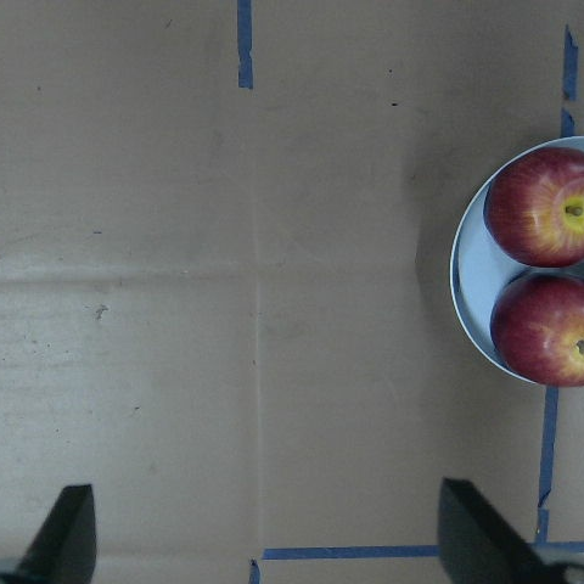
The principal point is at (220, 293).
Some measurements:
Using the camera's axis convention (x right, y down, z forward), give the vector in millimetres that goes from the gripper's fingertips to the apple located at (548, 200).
(190, -116, 187)
